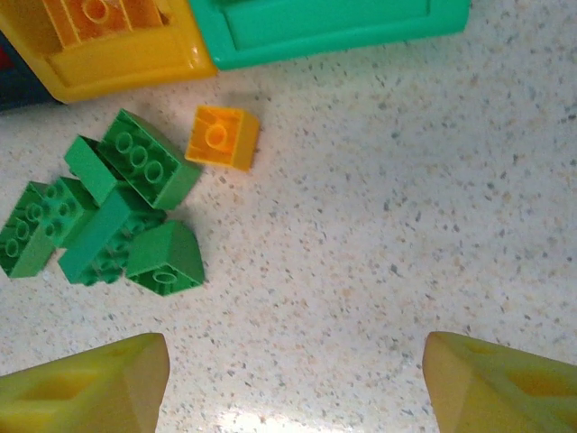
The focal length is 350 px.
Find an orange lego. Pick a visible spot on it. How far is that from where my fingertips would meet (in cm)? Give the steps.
Where the fingertips would meet: at (295, 351), depth ≈ 9.3 cm
Orange lego: at (225, 133), depth ≈ 19.2 cm
Ahead = object depth − fingertip depth = 19.2 − 9.3 = 9.9 cm
Right of the fingertips ≈ -3.6 cm
Down from the fingertips ≈ -8.2 cm
Distance = √(ahead² + right² + down²) = √(9.9² + (-3.6)² + (-8.2)²) = 13.3 cm
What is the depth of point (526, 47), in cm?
16.2
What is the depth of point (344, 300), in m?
0.183
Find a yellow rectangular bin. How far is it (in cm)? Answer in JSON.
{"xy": [88, 49], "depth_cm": 20.0}
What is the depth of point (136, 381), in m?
0.076
